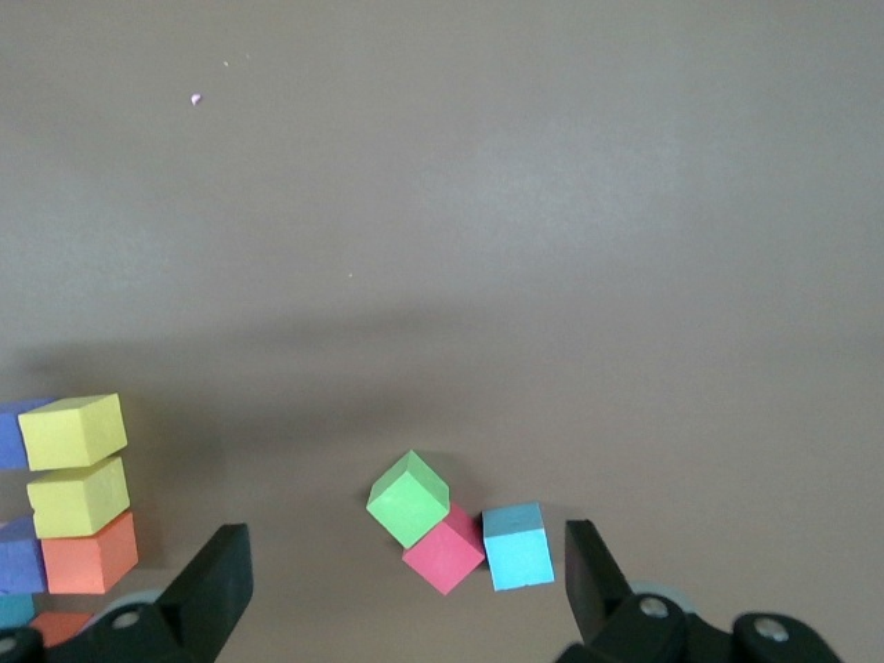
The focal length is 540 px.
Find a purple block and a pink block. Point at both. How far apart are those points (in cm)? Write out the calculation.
Purple block: at (22, 572), depth ≈ 55.8 cm
Pink block: at (449, 551), depth ≈ 53.2 cm
Offset in the image plane ≈ 45.0 cm
Depth offset = 55.8 - 53.2 = 2.6 cm
Straight-line distance = √(offset in the image plane² + depth offset²) = √(45.0² + 2.6²) = 45.1 cm
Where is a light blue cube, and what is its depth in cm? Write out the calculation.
Pixel: (517, 544)
Edge pixels: (486, 552), (547, 541)
Span in the image = √((547 - 486)² + (552 - 541)²) = 62 px
Physical span ≈ 6.2 cm
Distance from the camera = focal length × physical span / span in the image = 540 × 6.2 / 62 = 54.0 cm
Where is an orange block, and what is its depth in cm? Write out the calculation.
Pixel: (84, 565)
Edge pixels: (85, 537), (104, 593)
Span in the image = √((104 - 85)² + (593 - 537)²) = 59 px
Physical span ≈ 6.4 cm
Distance from the camera = focal length × physical span / span in the image = 540 × 6.4 / 59 = 58.6 cm
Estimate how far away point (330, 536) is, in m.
0.59
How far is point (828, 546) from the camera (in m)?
0.57
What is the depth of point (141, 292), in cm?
56.2
